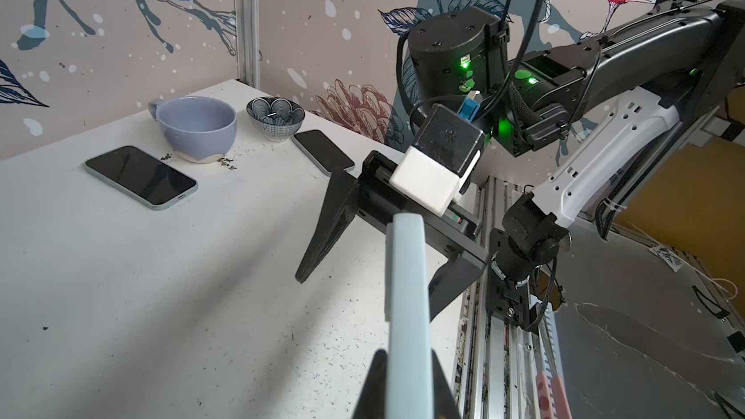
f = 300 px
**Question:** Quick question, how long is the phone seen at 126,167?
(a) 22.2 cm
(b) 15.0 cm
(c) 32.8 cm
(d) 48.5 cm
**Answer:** (b) 15.0 cm

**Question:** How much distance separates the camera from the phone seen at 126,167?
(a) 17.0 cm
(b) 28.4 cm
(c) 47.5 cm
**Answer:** (c) 47.5 cm

